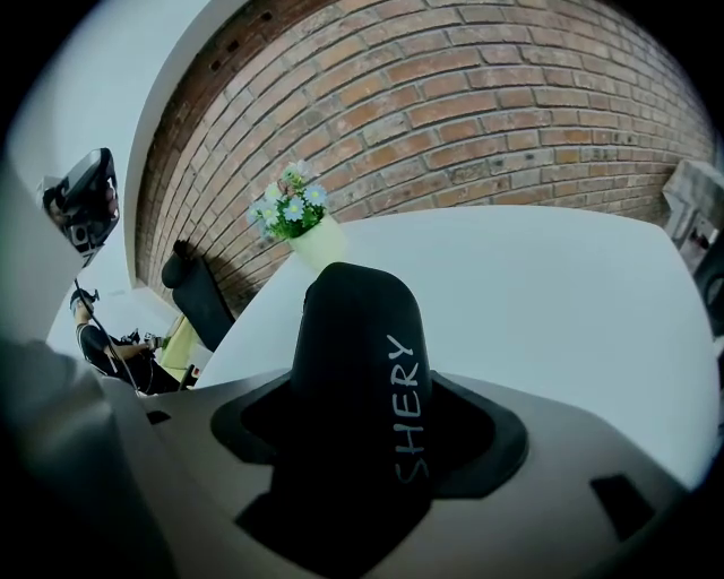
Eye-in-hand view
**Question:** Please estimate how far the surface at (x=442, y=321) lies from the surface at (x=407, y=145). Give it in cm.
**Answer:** Looks like 44.4 centimetres.

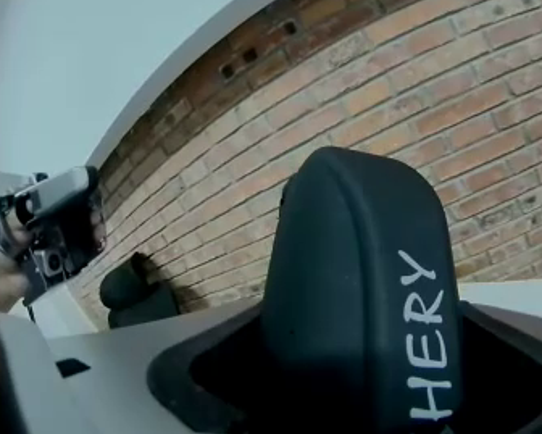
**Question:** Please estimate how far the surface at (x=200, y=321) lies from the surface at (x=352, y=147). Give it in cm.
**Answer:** Looks like 52.1 centimetres.

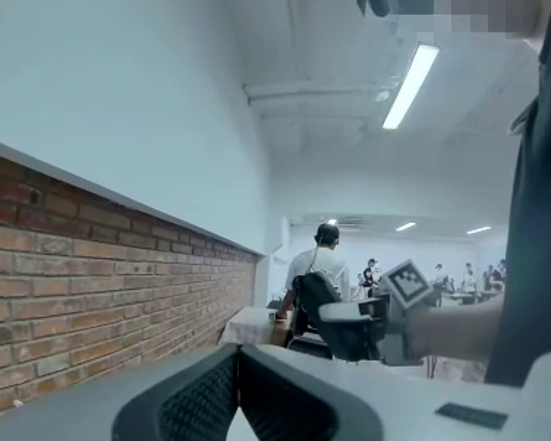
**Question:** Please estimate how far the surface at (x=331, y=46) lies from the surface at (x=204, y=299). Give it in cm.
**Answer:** Looks like 242.1 centimetres.

